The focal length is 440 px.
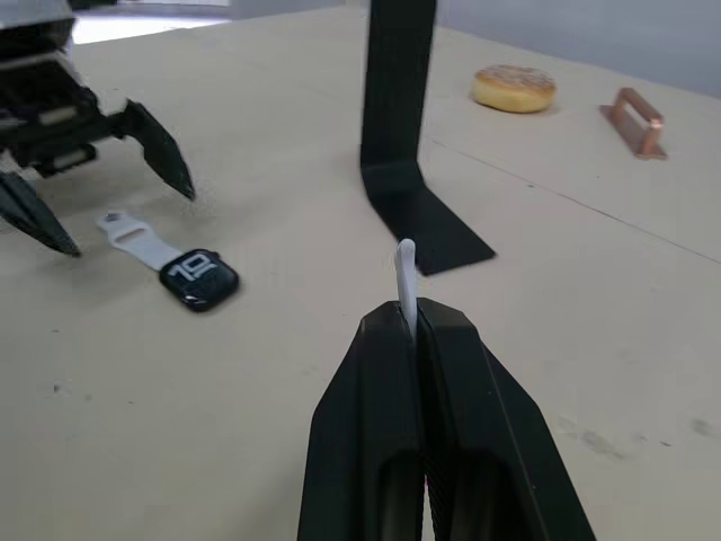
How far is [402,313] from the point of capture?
0.281ft

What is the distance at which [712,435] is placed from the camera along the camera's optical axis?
0.193 metres

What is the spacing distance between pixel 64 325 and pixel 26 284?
0.148ft

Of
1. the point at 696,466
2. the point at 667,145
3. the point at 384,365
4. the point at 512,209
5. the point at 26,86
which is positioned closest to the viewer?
the point at 384,365

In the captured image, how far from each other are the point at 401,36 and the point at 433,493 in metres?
0.287

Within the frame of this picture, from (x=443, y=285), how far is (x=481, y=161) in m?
0.173

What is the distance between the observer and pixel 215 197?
32.4cm

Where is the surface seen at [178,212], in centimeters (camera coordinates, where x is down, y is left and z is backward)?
(-3.7, 12.6, -30.6)

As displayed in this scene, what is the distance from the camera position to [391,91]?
1.019 feet

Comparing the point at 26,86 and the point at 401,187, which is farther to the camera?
the point at 401,187

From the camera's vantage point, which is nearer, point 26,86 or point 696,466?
point 696,466

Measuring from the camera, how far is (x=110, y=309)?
0.239m

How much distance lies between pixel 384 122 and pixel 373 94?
0.025 m

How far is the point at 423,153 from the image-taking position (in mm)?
397

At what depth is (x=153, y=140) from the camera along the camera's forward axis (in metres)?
0.279

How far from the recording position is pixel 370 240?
0.970 feet

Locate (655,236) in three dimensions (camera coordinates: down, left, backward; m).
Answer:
(-0.021, -0.212, -0.312)

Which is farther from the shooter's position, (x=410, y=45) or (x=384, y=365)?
(x=410, y=45)

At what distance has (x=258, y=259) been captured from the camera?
0.274 m

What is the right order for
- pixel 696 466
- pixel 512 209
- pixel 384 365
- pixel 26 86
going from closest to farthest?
1. pixel 384 365
2. pixel 696 466
3. pixel 26 86
4. pixel 512 209

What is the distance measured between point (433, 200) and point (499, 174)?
0.079m

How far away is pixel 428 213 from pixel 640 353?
157mm

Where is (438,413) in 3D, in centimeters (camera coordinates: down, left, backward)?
(2.1, -1.2, -6.4)
